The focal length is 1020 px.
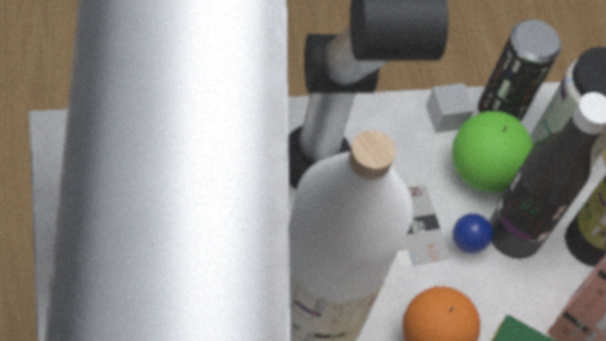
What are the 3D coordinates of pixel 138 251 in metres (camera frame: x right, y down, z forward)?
(-0.052, 0.026, 0.330)

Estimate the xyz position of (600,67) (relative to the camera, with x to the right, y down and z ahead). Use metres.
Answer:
(0.288, -0.100, 0.963)

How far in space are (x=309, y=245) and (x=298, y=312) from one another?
0.368 ft

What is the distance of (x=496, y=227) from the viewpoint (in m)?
0.999

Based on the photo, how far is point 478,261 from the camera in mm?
1008

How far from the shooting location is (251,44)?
37.8 centimetres

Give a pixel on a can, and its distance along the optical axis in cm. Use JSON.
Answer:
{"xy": [521, 68], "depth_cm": 99.7}

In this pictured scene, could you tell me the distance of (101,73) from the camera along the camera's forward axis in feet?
1.206

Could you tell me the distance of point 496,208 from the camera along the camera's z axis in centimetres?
100.3

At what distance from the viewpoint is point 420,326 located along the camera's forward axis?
2.965ft

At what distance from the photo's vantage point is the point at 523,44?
0.984m

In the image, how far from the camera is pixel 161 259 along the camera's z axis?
1.078 ft
